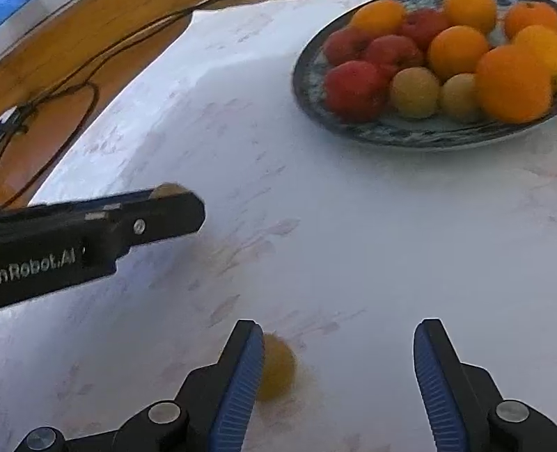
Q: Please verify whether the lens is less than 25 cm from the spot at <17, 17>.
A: No
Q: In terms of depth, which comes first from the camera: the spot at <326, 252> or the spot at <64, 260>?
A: spot at <64, 260>
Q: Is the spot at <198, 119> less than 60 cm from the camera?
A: Yes
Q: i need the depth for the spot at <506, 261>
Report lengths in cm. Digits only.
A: 14.5
